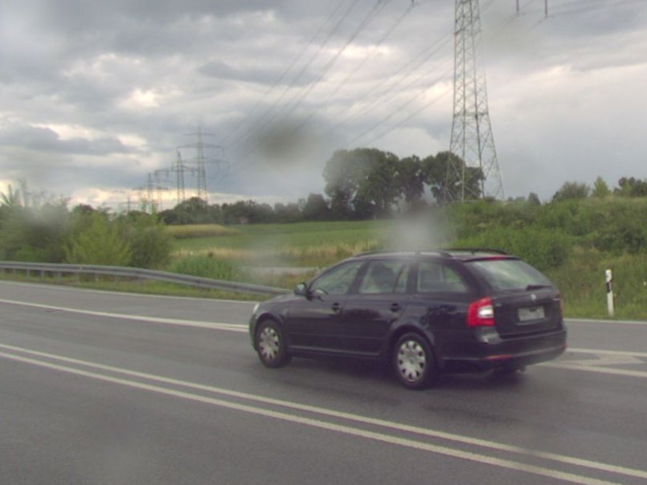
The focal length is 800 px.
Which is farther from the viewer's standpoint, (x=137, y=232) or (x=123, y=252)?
(x=137, y=232)

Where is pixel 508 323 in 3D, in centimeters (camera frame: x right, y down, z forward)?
(172, 73, 729)

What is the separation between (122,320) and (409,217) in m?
53.1

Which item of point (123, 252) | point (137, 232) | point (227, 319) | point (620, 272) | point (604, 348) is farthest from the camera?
point (137, 232)

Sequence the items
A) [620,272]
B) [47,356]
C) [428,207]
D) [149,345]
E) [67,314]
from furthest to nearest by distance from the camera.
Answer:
[428,207] > [620,272] > [67,314] > [149,345] > [47,356]

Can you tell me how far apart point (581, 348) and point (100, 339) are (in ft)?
33.4

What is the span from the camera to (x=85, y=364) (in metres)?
11.7

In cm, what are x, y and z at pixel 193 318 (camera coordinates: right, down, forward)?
(-281, 166, 1900)

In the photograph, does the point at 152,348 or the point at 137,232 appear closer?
the point at 152,348

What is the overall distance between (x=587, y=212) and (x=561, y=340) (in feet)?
153

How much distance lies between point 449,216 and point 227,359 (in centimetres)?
4876

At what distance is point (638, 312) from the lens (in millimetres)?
6555

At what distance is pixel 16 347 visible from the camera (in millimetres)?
14247

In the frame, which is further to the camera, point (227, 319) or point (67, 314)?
point (67, 314)

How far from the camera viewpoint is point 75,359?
12.3 m

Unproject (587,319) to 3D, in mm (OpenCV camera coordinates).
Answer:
(2292, 650, 6695)

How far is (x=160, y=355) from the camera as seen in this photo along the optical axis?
1242 centimetres

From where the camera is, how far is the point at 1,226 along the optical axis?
53.3m

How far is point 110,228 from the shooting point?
5018 cm

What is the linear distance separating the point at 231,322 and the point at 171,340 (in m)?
3.19

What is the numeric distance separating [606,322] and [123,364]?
715cm

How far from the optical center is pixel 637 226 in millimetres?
43984

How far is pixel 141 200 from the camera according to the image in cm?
4860
